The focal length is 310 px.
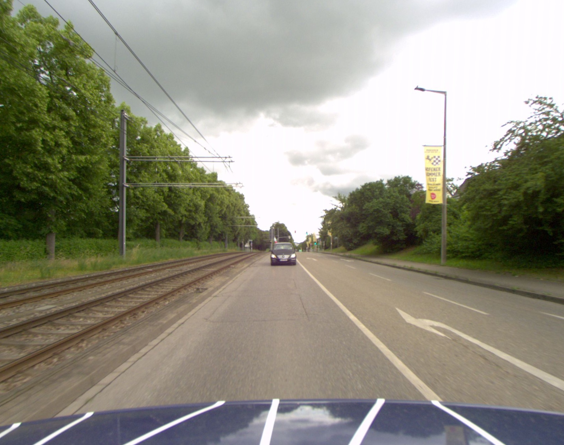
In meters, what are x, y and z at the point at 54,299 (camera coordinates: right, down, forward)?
(-7.03, 2.40, 9.27)

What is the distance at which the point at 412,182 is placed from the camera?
32465mm

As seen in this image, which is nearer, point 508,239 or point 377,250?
point 508,239

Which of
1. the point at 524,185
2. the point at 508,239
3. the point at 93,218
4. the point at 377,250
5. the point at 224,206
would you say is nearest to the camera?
the point at 524,185

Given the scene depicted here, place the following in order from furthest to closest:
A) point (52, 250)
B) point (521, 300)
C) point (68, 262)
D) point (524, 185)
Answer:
point (52, 250), point (68, 262), point (524, 185), point (521, 300)

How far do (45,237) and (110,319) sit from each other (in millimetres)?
17349

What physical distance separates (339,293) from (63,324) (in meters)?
7.42

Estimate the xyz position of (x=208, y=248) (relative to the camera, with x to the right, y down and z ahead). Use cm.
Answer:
(-1151, 408, 4786)

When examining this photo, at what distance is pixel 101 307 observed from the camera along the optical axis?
8264 millimetres

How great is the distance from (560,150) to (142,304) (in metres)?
14.4

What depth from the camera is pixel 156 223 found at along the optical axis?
115 ft

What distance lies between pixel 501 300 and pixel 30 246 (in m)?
21.7

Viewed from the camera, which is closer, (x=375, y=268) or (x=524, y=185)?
(x=524, y=185)

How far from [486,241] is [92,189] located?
77.9ft

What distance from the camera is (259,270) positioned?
1812 cm

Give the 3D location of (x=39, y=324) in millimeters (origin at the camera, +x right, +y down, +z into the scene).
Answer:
(-5333, 2243, 6570)

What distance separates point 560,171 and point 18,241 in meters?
25.5

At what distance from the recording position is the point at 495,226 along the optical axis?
13584 millimetres

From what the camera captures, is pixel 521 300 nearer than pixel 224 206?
Yes

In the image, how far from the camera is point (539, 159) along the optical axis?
1162cm

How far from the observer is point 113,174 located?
24563 mm

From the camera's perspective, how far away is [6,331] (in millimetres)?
6170

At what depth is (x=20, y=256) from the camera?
15714 millimetres
